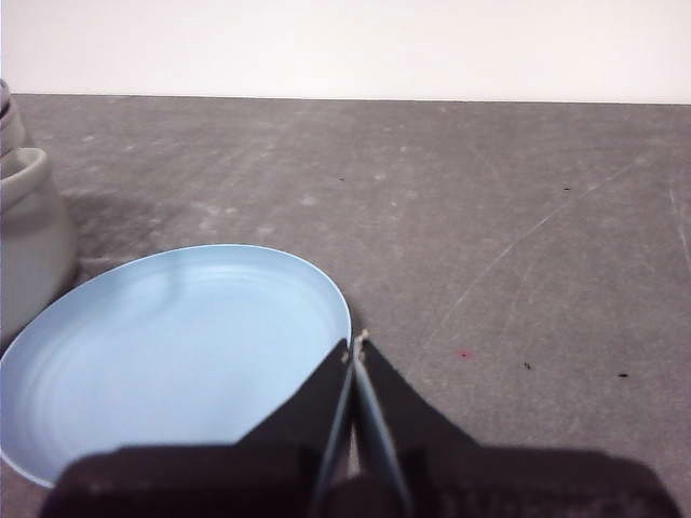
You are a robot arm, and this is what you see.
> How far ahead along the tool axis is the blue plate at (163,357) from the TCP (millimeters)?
approximately 147 mm
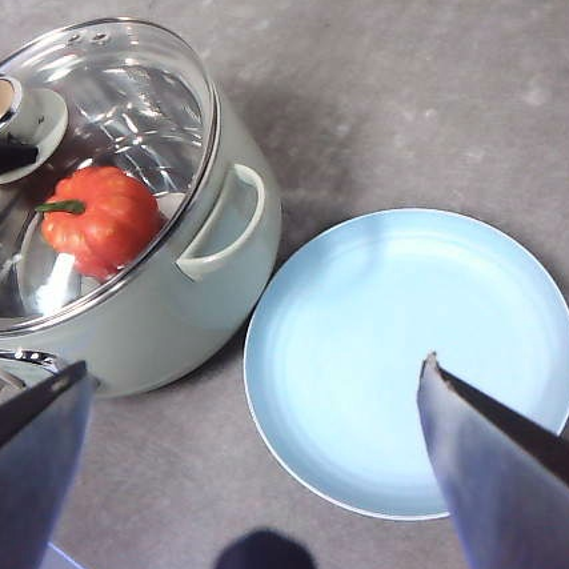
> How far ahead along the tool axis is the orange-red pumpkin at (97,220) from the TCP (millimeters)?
approximately 269 mm
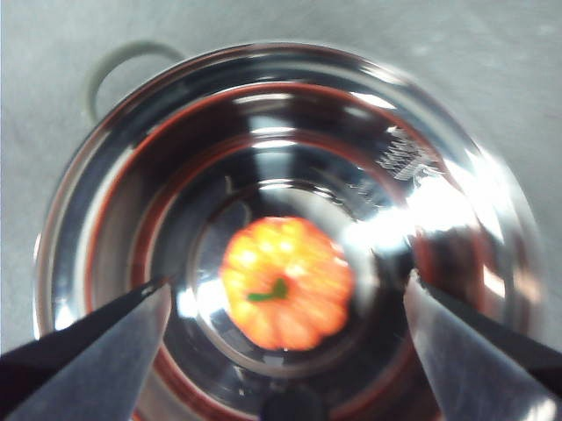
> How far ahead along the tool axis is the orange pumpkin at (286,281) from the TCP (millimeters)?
approximately 69 mm
